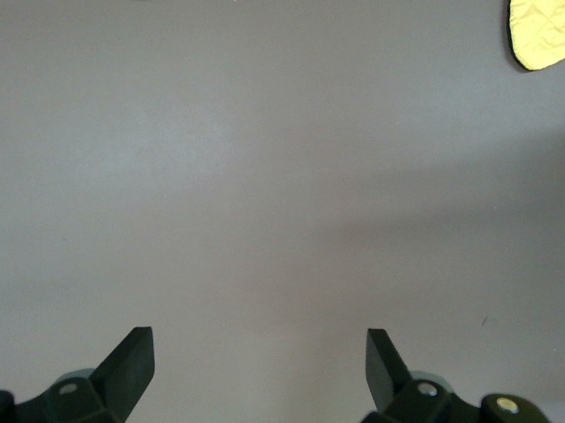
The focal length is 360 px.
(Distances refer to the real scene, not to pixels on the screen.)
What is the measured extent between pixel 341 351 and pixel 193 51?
568 mm

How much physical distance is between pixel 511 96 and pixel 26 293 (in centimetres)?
89.0

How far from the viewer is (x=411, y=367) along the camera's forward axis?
2.133 ft

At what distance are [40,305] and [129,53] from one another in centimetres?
46.6

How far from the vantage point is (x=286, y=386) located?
658mm

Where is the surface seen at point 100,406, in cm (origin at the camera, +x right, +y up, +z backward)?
(-4.8, -5.2, -9.5)

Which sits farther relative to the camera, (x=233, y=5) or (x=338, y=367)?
(x=338, y=367)

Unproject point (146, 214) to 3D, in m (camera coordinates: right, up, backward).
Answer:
(-0.231, -0.006, -0.613)

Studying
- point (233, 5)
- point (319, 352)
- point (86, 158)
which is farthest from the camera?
point (319, 352)

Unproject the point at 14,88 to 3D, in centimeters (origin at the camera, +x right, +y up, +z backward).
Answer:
(-43.7, 20.1, -58.5)

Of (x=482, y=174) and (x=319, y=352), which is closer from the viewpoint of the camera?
(x=482, y=174)

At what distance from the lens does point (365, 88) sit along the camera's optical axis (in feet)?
1.893

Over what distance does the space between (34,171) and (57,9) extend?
0.262 m

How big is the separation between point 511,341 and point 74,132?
839 mm

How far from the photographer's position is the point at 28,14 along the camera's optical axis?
22.36 inches

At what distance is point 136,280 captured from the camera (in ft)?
2.073

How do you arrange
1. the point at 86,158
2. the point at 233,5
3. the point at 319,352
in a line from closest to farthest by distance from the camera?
the point at 233,5 < the point at 86,158 < the point at 319,352

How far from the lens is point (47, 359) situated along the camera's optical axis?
65.8 cm

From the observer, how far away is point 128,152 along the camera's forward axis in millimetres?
598

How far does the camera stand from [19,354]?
2.156 ft

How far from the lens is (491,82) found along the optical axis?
1.879ft

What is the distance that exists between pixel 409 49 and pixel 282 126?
0.763ft

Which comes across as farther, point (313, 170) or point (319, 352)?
point (319, 352)
